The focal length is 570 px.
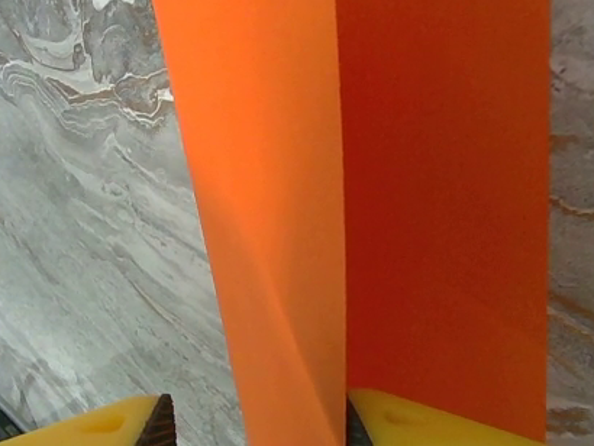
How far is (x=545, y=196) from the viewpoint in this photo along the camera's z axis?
0.314ft

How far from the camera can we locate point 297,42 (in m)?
0.110

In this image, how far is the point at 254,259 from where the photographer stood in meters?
0.149

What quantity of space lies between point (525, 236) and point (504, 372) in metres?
0.030

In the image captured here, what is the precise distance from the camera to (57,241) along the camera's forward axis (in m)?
0.248

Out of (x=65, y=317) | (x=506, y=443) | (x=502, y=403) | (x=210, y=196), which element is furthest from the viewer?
(x=65, y=317)

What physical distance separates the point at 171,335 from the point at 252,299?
62mm

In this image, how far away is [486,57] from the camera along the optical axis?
9.2 cm

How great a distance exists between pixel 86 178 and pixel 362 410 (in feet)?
0.515

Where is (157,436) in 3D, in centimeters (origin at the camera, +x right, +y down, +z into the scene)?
(-2.0, 3.1, 8.1)

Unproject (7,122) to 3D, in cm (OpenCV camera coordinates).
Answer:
(-12.7, -4.4, 23.5)

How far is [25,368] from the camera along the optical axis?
14.63 inches

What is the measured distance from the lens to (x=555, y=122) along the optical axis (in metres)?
0.090

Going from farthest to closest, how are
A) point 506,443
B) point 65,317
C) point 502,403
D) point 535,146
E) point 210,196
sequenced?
point 65,317, point 210,196, point 502,403, point 535,146, point 506,443

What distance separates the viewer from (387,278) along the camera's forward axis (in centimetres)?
12.0

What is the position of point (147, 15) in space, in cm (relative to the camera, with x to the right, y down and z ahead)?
(-4.0, -5.5, 14.5)

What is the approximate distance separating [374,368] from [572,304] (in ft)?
0.154

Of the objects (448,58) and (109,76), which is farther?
(109,76)

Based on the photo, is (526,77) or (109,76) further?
(109,76)

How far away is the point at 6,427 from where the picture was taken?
18.78 inches

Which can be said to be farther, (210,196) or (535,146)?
(210,196)

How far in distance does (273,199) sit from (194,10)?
0.048 m

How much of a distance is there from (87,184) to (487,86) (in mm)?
156
